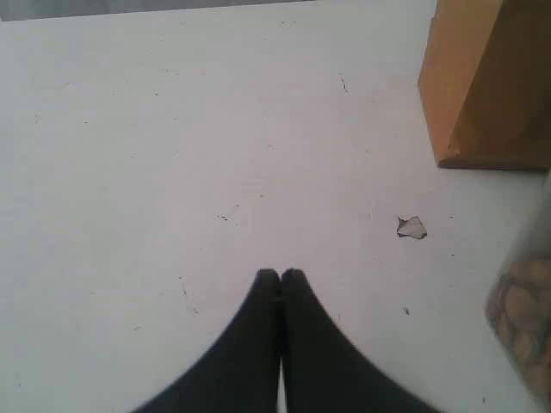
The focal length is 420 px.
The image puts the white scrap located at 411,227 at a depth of 306 millimetres.
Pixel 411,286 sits 269 millimetres from the camera.
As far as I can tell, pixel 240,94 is 466 millimetres from the camera.
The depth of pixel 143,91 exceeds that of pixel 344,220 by 166 millimetres.
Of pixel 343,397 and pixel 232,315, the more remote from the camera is pixel 232,315.
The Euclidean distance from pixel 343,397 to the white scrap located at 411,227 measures 260 millimetres.
